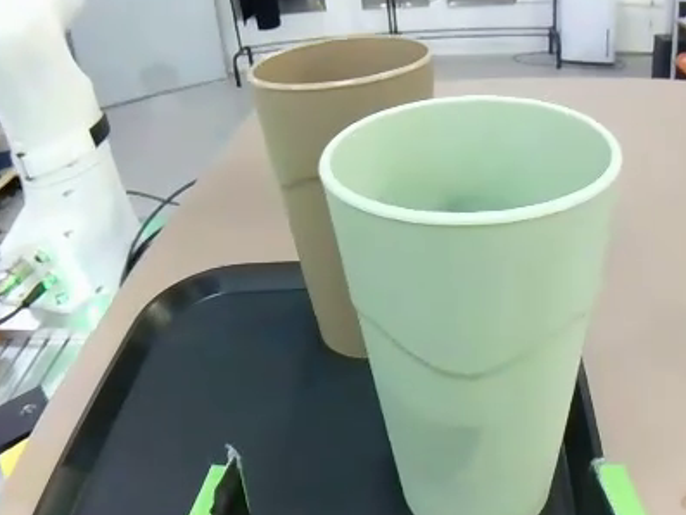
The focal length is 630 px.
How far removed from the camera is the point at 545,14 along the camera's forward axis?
3.576 m

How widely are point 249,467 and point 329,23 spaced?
3821 millimetres

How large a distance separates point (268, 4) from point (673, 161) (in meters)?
3.578

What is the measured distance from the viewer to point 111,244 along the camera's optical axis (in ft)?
2.191

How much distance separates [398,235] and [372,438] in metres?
0.168

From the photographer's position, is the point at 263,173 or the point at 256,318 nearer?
the point at 256,318

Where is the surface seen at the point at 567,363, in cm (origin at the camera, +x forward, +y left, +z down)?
(18.3, -6.9, 3.3)

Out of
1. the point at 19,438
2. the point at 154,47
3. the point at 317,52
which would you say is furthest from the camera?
the point at 154,47

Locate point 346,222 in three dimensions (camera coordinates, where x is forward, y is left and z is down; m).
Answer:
(0.164, -0.001, -0.009)

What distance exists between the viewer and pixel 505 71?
137.47 inches

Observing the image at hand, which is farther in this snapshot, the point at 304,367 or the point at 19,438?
the point at 19,438

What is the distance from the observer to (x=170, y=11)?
3724 mm

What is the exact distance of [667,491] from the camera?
23.7 cm

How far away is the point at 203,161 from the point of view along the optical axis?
2891 millimetres

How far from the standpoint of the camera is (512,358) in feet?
0.550

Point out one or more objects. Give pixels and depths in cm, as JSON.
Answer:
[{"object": "green cup", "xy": [472, 305], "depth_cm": 15.4}]

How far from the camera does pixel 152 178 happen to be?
2.829 metres

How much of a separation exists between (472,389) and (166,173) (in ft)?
9.344
